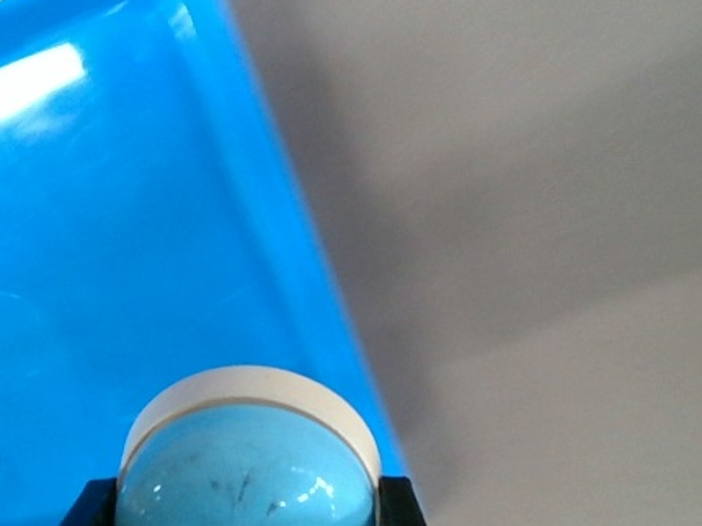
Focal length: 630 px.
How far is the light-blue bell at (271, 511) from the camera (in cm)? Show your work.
True span ≈ 5.6 cm
Edges: (116, 507), (377, 515)
Apparent span = √((377 - 116)² + (515 - 507)²) = 261 px
Depth = focal length · true span / apparent span = 630 · 5.6 / 261 = 13.5 cm
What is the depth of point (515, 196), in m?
0.22
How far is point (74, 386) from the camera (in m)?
0.27
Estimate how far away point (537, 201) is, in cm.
21.8
